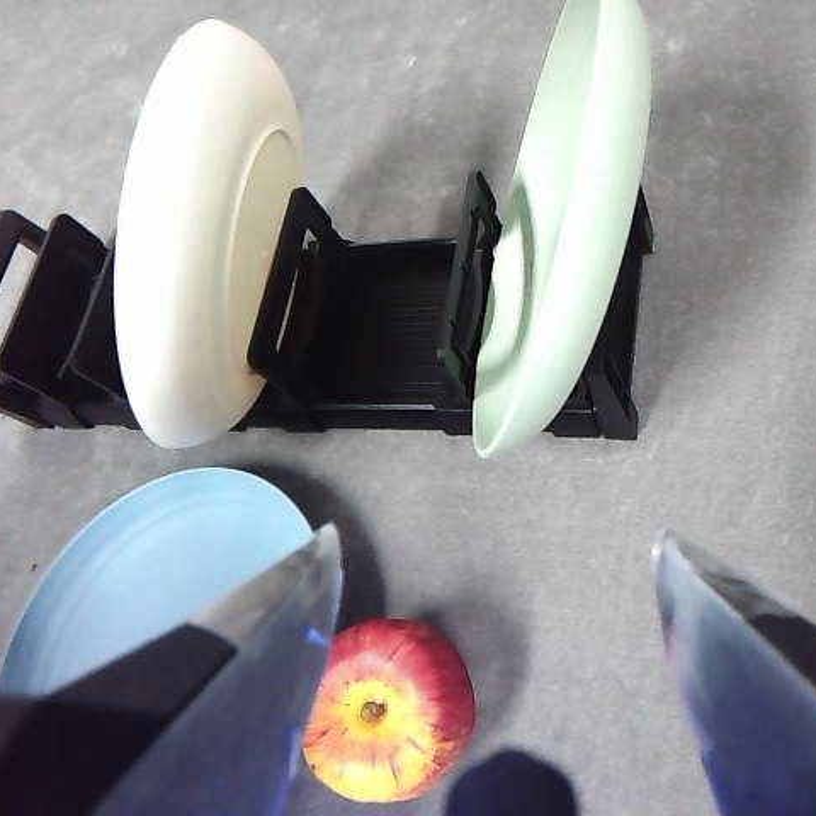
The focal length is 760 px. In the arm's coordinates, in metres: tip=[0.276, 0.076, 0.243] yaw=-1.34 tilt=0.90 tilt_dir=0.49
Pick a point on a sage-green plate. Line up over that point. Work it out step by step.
Sage-green plate: pixel (563, 223)
Where the gripper would land: (663, 730)
Error right in the picture ≈ 0.001 m
Error up in the picture ≈ 0.122 m
Picture right, in the arm's axes = (cos(yaw), sin(yaw)) = (cos(-1.34), sin(-1.34)) = (0.229, -0.973)
Picture up, in the arm's axes = (-sin(yaw), cos(yaw)) = (0.973, 0.229)
Move = error right × picture right + error up × picture up = 0.001 × (0.229, -0.973) + 0.122 × (0.973, 0.229) = (0.119, 0.027) m
Target = tip + move = (0.276, 0.076) + (0.119, 0.027) = (0.395, 0.103) m
Length of the move = √(0.119² + 0.027²) = 0.122 m
Already lined up (within 0.02 m)? 0.122 ≥ 0.02, so no
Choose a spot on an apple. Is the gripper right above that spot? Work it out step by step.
Apple: pixel (388, 704)
Where the gripper would land: (663, 730)
Error right in the picture ≈ -0.098 m
Error up in the picture ≈ 0.006 m
Picture right, in the arm's axes = (cos(yaw), sin(yaw)) = (cos(-1.34), sin(-1.34)) = (0.229, -0.973)
Picture up, in the arm's axes = (-sin(yaw), cos(yaw)) = (0.973, 0.229)
Move = error right × picture right + error up × picture up = -0.098 × (0.229, -0.973) + 0.006 × (0.973, 0.229) = (-0.017, 0.097) m
Target = tip + move = (0.276, 0.076) + (-0.017, 0.097) = (0.259, 0.173) m
Length of the move = √((-0.017)² + 0.097²) = 0.098 m
Lined up (within 0.02 m)? 0.098 ≥ 0.02, so no
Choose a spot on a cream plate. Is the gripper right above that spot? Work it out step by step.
Cream plate: pixel (199, 230)
Where the gripper would land: (663, 730)
Error right in the picture ≈ -0.140 m
Error up in the picture ≈ 0.161 m
Picture right, in the arm's axes = (cos(yaw), sin(yaw)) = (cos(-1.34), sin(-1.34)) = (0.229, -0.973)
Picture up, in the arm's axes = (-sin(yaw), cos(yaw)) = (0.973, 0.229)
Move = error right × picture right + error up × picture up = -0.140 × (0.229, -0.973) + 0.161 × (0.973, 0.229) = (0.125, 0.173) m
Target = tip + move = (0.276, 0.076) + (0.125, 0.173) = (0.401, 0.249) m
Length of the move = √(0.125² + 0.173²) = 0.213 m
Lined up (within 0.02 m)? 0.213 ≥ 0.02, so no
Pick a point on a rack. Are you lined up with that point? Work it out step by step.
Rack: pixel (376, 325)
Where the gripper would land: (663, 730)
Error right in the picture ≈ -0.142 m
Error up in the picture ≈ 0.215 m
Picture right, in the arm's axes = (cos(yaw), sin(yaw)) = (cos(-1.34), sin(-1.34)) = (0.229, -0.973)
Picture up, in the arm's axes = (-sin(yaw), cos(yaw)) = (0.973, 0.229)
Move = error right × picture right + error up × picture up = -0.142 × (0.229, -0.973) + 0.215 × (0.973, 0.229) = (0.177, 0.187) m
Target = tip + move = (0.276, 0.076) + (0.177, 0.187) = (0.453, 0.263) m
Length of the move = √(0.177² + 0.187²) = 0.257 m
Lined up (within 0.02 m)? 0.257 ≥ 0.02, so no
